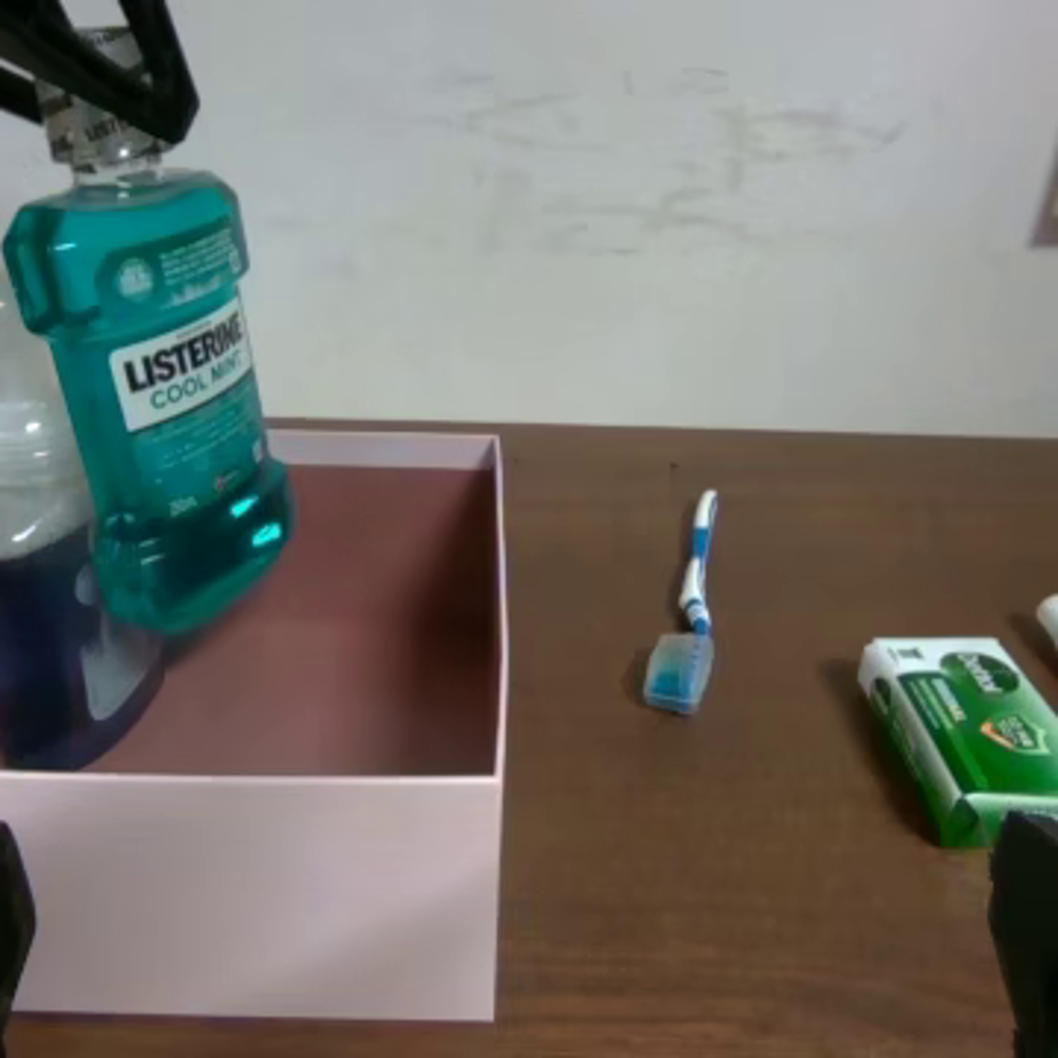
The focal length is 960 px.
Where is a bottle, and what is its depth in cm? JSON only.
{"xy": [124, 248], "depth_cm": 24.4}
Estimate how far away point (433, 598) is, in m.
0.414
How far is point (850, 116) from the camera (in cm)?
53.6
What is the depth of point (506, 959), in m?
0.277
